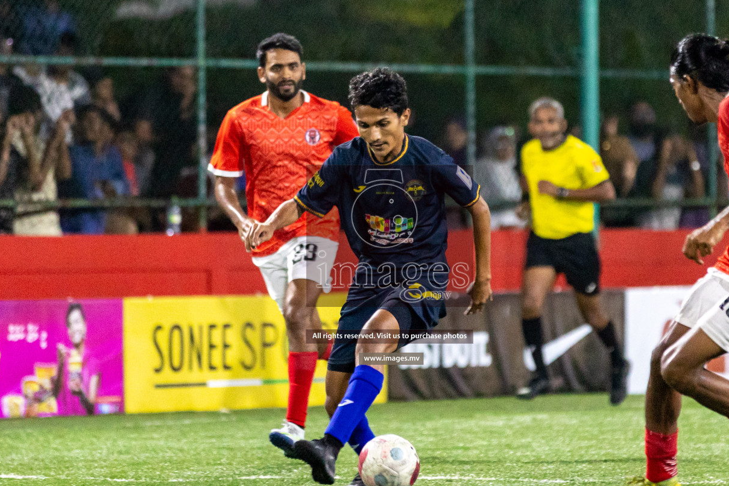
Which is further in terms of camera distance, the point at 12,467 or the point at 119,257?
the point at 119,257

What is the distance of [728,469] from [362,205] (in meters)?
2.38

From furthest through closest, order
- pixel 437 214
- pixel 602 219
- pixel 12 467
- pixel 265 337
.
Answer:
1. pixel 602 219
2. pixel 265 337
3. pixel 12 467
4. pixel 437 214

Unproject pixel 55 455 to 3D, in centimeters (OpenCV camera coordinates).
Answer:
(-167, 115, 1299)

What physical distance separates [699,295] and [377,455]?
1453 millimetres

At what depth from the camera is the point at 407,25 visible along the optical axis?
25.9 m

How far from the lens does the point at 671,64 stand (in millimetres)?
9604

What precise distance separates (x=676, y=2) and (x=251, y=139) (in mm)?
12740

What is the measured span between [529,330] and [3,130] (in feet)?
14.7

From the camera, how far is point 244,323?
58.2 ft

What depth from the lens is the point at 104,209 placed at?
20074 millimetres

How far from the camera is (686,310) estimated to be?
9.39 meters

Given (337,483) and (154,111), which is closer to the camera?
(337,483)

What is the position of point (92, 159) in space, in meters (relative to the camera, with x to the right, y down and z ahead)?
(-2.23, -0.68, 19.75)

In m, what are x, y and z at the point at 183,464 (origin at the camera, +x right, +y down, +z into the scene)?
(-0.92, 1.13, 12.23)

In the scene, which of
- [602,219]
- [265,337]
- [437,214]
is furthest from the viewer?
[602,219]

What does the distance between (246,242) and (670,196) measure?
13671mm

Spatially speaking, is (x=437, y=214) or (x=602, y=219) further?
(x=602, y=219)

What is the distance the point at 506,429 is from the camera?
15029 mm

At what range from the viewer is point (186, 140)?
2076 centimetres

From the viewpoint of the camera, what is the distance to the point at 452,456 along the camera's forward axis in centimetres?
1263

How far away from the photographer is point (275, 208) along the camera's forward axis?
13.4 meters

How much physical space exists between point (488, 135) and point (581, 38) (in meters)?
1.32
